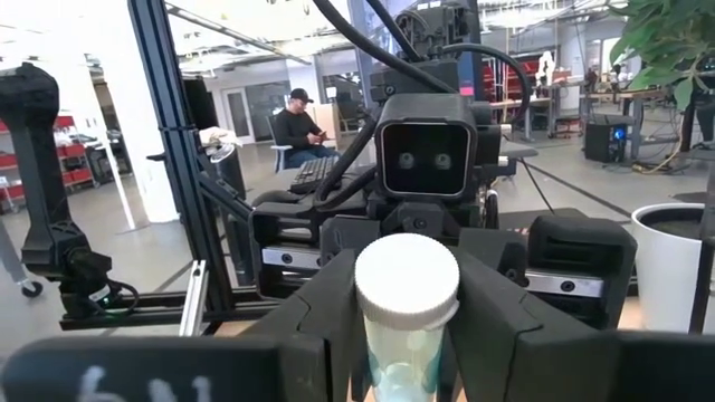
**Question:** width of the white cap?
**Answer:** 2.4 cm

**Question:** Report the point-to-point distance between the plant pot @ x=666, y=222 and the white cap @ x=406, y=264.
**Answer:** 49.1 cm

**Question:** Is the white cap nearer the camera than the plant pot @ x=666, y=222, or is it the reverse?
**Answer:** the white cap

